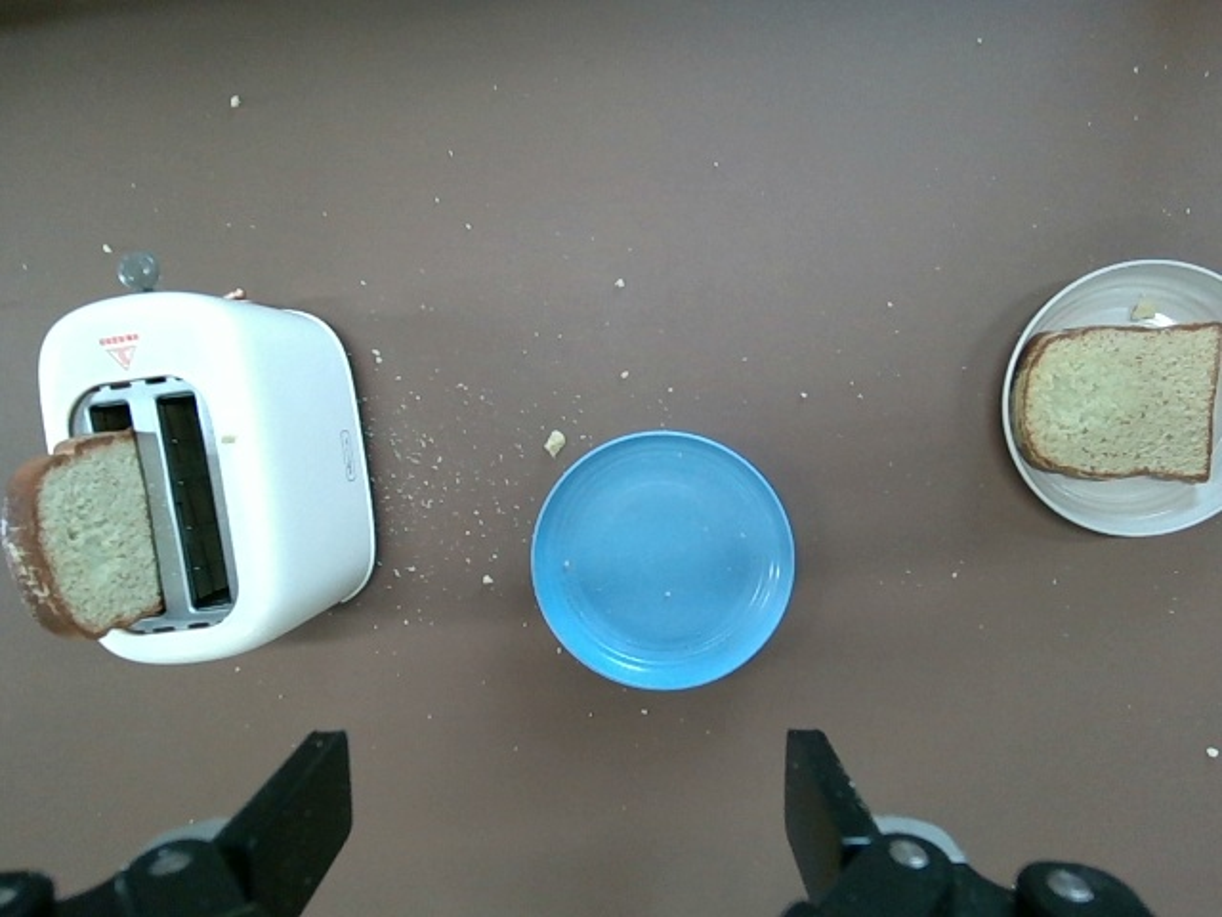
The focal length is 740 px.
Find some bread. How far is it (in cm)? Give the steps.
Position in the image: (73, 524)
Opposite edges: (62, 443), (92, 637)
Size in pixels = sqrt((92 - 62)**2 + (637 - 443)**2) = 196 px
Actual size ~ 10.4 cm
Depth = focal length * actual size / size in pixels = 740 * 10.4 / 196 = 39.3 cm
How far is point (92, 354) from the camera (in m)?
0.421
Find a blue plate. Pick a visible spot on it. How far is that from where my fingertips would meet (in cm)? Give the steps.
Where the fingertips would meet: at (571, 746), depth ~ 16.4 cm
Blue plate: at (663, 539), depth ~ 57.1 cm
Ahead = object depth - fingertip depth = 57.1 - 16.4 = 40.7 cm
Right of the fingertips ~ 4.6 cm
Down from the fingertips ~ -0.6 cm
Distance = sqrt(ahead**2 + right**2 + down**2) = sqrt(40.7**2 + 4.6**2 + (-0.6)**2) = 41.0 cm
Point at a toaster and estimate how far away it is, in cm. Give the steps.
Position in the image: (235, 392)
Opposite edges: (180, 293), (239, 651)
Size in pixels = sqrt((239 - 180)**2 + (651 - 293)**2) = 363 px
Actual size ~ 21.2 cm
Depth = focal length * actual size / size in pixels = 740 * 21.2 / 363 = 43.2 cm
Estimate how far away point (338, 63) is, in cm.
55.8
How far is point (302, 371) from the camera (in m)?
0.491
